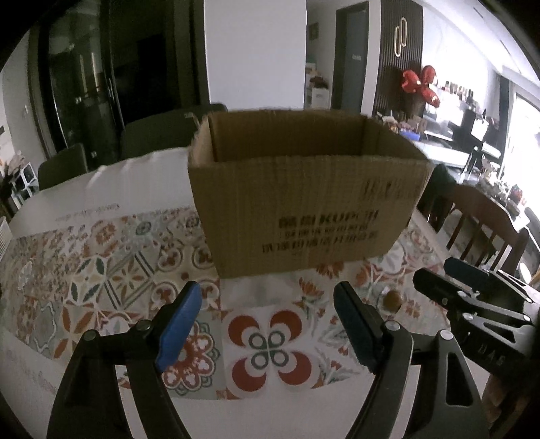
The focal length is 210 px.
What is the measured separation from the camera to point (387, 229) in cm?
21.3

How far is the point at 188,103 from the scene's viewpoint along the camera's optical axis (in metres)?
1.163

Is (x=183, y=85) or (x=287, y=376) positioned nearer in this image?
(x=287, y=376)

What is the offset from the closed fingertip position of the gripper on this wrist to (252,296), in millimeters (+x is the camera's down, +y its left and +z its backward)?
(40, 17, -95)

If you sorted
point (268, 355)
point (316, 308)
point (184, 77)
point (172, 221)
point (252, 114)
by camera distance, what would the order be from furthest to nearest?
point (184, 77) > point (172, 221) > point (252, 114) > point (316, 308) > point (268, 355)

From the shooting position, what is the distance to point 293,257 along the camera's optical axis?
22.4 centimetres

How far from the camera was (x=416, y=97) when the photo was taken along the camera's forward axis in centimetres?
157.3

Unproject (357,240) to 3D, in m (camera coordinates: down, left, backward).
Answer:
(0.012, -0.102, -0.219)

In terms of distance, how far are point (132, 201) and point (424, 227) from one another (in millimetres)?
570

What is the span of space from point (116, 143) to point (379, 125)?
67.23 inches

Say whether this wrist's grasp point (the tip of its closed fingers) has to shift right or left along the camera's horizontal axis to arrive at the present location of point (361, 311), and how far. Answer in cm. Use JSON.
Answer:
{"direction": "right", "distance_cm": 4.3}

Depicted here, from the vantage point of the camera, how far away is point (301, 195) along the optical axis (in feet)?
0.525

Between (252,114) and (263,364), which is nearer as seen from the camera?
(263,364)

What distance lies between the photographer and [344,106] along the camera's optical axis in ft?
8.708

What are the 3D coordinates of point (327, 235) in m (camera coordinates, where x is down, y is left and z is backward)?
(0.006, -0.060, -0.203)

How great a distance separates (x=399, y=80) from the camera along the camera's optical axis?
5.158 ft

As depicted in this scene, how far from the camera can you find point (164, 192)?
376 millimetres

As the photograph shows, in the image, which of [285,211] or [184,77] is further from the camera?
[184,77]

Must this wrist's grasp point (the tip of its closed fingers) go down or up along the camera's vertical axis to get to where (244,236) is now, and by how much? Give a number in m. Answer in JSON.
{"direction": "up", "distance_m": 0.029}

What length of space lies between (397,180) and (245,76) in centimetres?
122.4

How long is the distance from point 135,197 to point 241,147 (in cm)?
26.9

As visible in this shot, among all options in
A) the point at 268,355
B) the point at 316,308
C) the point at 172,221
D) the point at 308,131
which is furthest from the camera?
the point at 172,221

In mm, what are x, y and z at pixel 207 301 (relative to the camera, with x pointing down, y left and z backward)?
(81, 68, -219)

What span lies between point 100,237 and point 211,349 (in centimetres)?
29.3

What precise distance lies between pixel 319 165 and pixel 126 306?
0.268 metres

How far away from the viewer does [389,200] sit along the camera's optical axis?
0.176m

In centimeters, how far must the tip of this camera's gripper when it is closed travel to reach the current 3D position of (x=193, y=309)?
5.0
